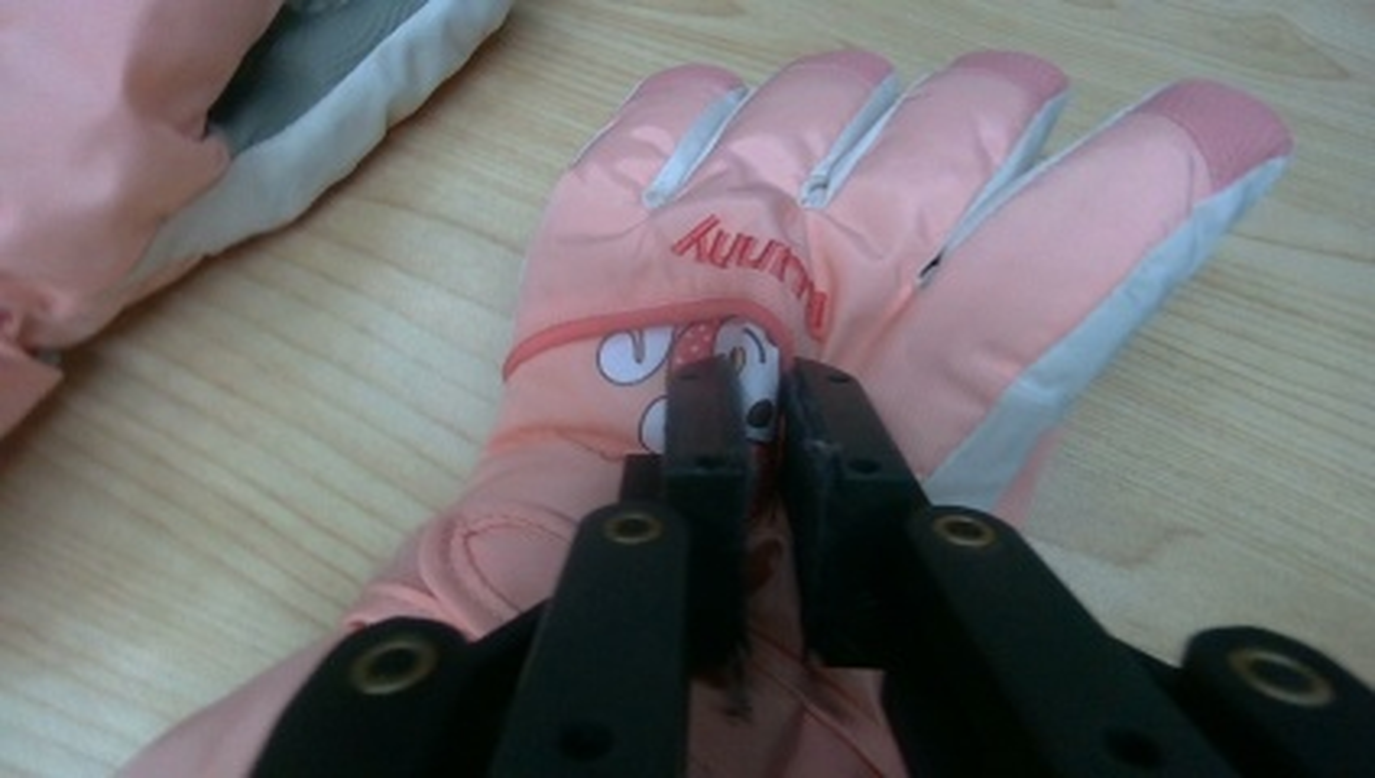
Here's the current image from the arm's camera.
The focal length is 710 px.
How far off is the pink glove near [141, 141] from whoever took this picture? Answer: Around 11.1 centimeters
